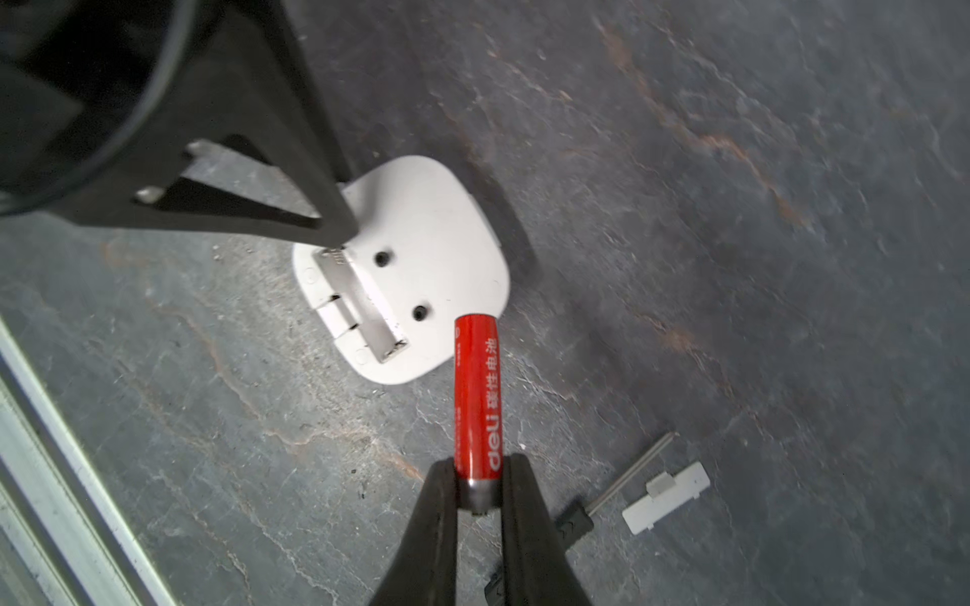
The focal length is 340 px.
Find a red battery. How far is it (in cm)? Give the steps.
Pixel: (476, 329)
Edge pixels: (455, 413), (501, 413)
Size in the image = 501 − 455 = 46 px
True size ≈ 1.2 cm
Distance = focal length × true size / size in the image = 340 × 1.2 / 46 = 8.9 cm
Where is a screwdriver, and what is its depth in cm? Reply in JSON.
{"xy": [574, 524], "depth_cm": 19.8}
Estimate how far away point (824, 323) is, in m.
0.214
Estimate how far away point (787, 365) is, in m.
0.214
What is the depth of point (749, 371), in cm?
21.3
